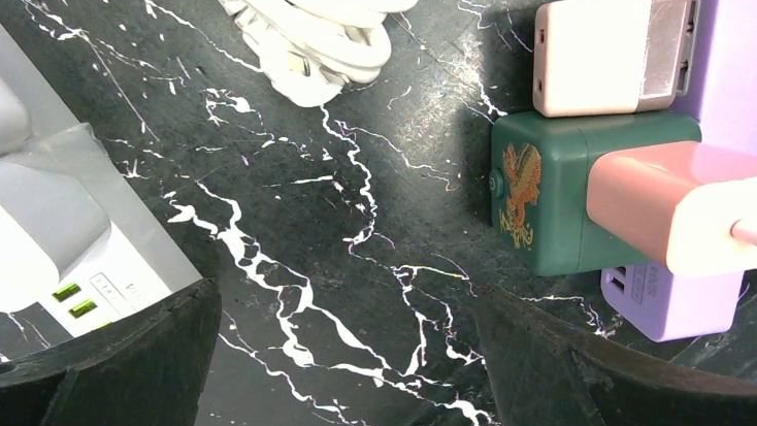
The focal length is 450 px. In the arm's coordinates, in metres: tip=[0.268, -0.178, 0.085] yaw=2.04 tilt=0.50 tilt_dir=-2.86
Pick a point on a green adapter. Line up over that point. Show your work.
Green adapter: pixel (549, 151)
Where the gripper would land: (333, 221)
Offset right in the picture ~ 0.070 m
Offset up in the picture ~ 0.044 m
Picture right, in the arm's axes = (cos(yaw), sin(yaw)) = (cos(2.04), sin(2.04)) = (-0.452, 0.892)
Picture up, in the arm's axes = (-sin(yaw), cos(yaw)) = (-0.892, -0.452)
Move = offset right * picture right + offset up * picture up = 0.070 * (-0.452, 0.892) + 0.044 * (-0.892, -0.452) = (-0.071, 0.043) m
Goal = tip + move = (0.268, -0.178) + (-0.071, 0.043) = (0.197, -0.135) m
Length of the move = sqrt((-0.071)**2 + 0.043**2) = 0.083 m
Lined up before the move (within 0.02 m)? 0.083 >= 0.02, so no
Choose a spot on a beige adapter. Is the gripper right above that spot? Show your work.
Beige adapter: pixel (682, 197)
Where the gripper would land: (333, 221)
Offset right in the picture ~ 0.084 m
Offset up in the picture ~ 0.040 m
Picture right, in the arm's axes = (cos(yaw), sin(yaw)) = (cos(2.04), sin(2.04)) = (-0.452, 0.892)
Picture up, in the arm's axes = (-sin(yaw), cos(yaw)) = (-0.892, -0.452)
Move = offset right * picture right + offset up * picture up = 0.084 * (-0.452, 0.892) + 0.040 * (-0.892, -0.452) = (-0.074, 0.057) m
Goal = tip + move = (0.268, -0.178) + (-0.074, 0.057) = (0.194, -0.121) m
Length of the move = sqrt((-0.074)**2 + 0.057**2) = 0.093 m
Lined up (within 0.02 m)? 0.093 >= 0.02, so no
